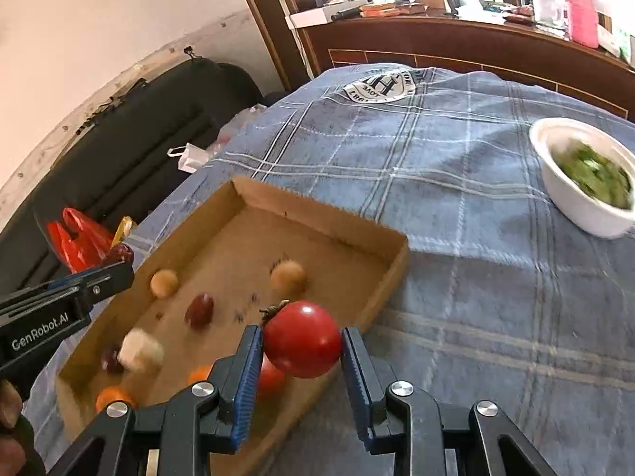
I need the cardboard tray at 224,250 at the cloth at 530,314. Do I move it left or right in the picture? Format: JSON -> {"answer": "right"}
which way does the cloth at 530,314 need to move to get to the tan round fruit at 163,284? left or right? Format: JSON -> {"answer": "left"}
Taking the cloth at 530,314 as the fixed target, in which direction, right or left, must the red tomato at 301,338 travel within the frame? Format: JSON -> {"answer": "right"}
I need the image direction: is the red tomato at 301,338 up or down from the cardboard tray at 224,250 in this shot? Format: JSON -> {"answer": "down"}
Suppose the red tomato at 301,338 doesn't move. Would the tan round fruit at 163,284 have to travel farther from the camera or closer to the camera to reach it? Format: JSON -> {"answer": "closer"}
Quick one: is the tan round fruit at 163,284 closer to the lens than the cloth at 530,314, or farther? Format: JSON -> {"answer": "farther"}
hey, quick one: if someone slid the red tomato at 301,338 over to the cardboard tray at 224,250, would it be getting closer to the camera or farther from it? Format: JSON -> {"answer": "farther"}
Does the red tomato at 301,338 measure narrower than 1 cm? Format: JSON -> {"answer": false}
